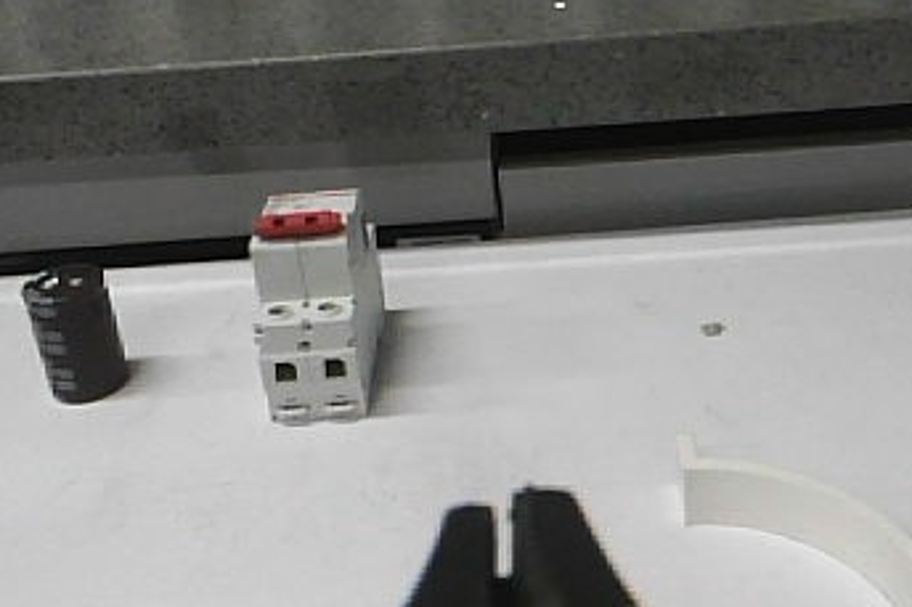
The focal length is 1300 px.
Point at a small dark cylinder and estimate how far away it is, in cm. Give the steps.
Location: (67, 300)
Edge pixels: (58, 270), (93, 398)
Size in the image = sqrt((93 - 58)^2 + (398 - 270)^2) = 133 px
True size: about 5.0 cm
Depth = focal length * true size / size in the image = 1300 * 5.0 / 133 = 48.9 cm
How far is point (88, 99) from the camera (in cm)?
54.8
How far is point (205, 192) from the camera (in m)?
0.587
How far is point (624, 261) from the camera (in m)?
0.563
